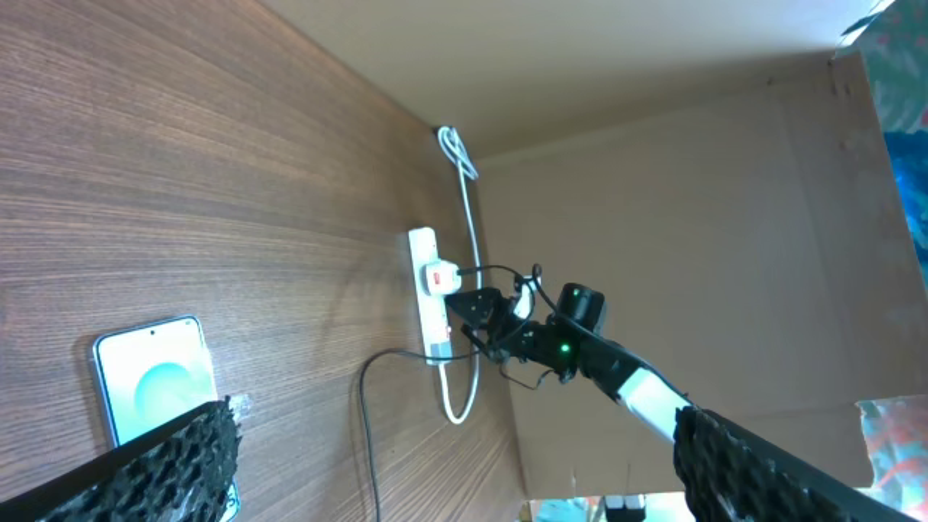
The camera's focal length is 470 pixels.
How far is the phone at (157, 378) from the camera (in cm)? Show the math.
Real span ≈ 7.1 cm
Edges: (102, 392), (211, 366)
Span in the image = √((211 − 102)² + (392 − 366)²) = 112 px
Depth = focal length × real span / span in the image = 470 × 7.1 / 112 = 29.8 cm
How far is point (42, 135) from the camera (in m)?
0.27
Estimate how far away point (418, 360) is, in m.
0.66
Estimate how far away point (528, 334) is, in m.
0.68
